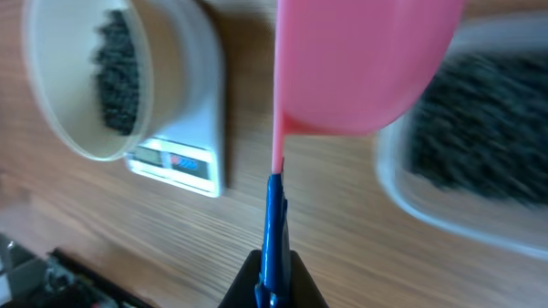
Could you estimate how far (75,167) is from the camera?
50.4 cm

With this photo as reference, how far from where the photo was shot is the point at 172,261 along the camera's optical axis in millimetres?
442

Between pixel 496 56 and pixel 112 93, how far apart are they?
33.9 centimetres

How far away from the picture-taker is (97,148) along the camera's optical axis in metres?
0.291

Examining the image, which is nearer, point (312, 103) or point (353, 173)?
point (312, 103)

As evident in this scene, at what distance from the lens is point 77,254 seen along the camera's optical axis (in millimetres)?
589

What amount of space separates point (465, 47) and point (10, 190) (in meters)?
0.877

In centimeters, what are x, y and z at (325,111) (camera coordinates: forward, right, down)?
(9.4, 1.6, -1.3)

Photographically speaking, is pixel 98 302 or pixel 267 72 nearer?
pixel 267 72

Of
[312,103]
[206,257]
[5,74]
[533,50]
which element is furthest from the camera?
[5,74]

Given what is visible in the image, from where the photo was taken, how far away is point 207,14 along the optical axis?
0.303 metres

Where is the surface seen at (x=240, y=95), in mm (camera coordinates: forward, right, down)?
(309, -35, -61)

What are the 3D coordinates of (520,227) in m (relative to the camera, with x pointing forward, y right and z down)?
(0.219, 0.185, 0.055)

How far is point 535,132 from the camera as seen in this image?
178mm

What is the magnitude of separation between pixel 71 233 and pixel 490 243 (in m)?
0.674

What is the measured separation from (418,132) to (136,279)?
0.509m

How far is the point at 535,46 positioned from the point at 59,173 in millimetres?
662

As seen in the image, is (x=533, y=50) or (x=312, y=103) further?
(x=533, y=50)

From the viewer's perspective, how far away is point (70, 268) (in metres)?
0.580

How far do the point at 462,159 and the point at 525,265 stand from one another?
11.1 cm

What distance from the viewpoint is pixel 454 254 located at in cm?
24.9

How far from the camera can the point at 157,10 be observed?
25.1 cm

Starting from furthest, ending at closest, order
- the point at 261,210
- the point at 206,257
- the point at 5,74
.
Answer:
the point at 5,74, the point at 206,257, the point at 261,210
